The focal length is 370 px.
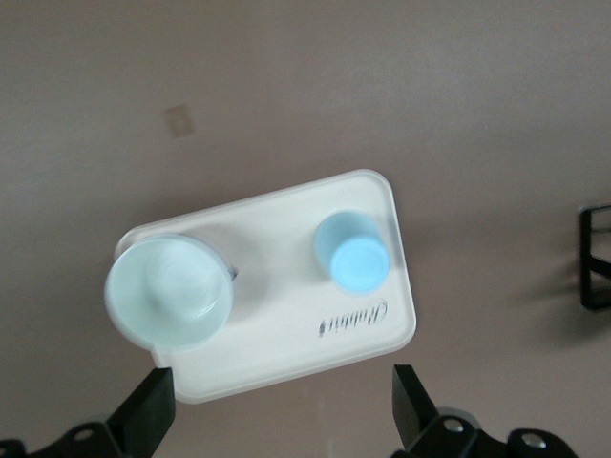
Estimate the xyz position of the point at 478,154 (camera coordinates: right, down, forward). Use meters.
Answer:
(0.190, -0.088, 0.411)

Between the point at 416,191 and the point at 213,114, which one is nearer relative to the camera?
the point at 213,114

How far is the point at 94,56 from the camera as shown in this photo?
14.13 inches

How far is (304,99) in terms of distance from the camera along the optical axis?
383 millimetres

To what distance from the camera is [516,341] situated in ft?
1.540

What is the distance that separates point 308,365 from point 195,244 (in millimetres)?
206

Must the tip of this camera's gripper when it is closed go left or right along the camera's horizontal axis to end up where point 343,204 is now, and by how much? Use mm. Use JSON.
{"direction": "right", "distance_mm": 49}

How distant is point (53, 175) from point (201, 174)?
5.98 inches

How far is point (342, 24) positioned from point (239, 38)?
10.4 centimetres

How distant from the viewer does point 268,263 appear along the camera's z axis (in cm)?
41.9

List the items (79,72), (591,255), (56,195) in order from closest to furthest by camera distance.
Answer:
(79,72)
(56,195)
(591,255)

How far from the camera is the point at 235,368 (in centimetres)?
44.5

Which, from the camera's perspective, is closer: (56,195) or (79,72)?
(79,72)

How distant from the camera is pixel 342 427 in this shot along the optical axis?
0.478 metres

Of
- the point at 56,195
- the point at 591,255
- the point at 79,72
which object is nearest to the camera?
the point at 79,72

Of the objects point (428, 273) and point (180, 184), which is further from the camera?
point (428, 273)

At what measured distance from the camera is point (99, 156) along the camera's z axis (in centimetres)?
38.0

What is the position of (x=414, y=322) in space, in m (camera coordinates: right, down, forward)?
(0.129, 0.108, 0.449)

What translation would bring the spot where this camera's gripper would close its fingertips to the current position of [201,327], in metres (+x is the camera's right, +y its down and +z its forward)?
(-0.102, 0.038, 0.226)

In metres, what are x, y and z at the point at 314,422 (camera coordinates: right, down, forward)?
(0.008, 0.243, 0.473)

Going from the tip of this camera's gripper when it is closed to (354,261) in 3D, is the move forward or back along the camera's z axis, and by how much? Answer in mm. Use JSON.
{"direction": "forward", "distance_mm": 170}

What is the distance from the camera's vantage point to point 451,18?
376 millimetres

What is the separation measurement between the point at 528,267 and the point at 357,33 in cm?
33.6

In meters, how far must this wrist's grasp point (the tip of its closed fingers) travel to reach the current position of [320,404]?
0.341

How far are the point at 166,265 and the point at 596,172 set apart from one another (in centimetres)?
49.7

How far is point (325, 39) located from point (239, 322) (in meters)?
0.321

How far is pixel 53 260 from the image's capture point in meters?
0.401
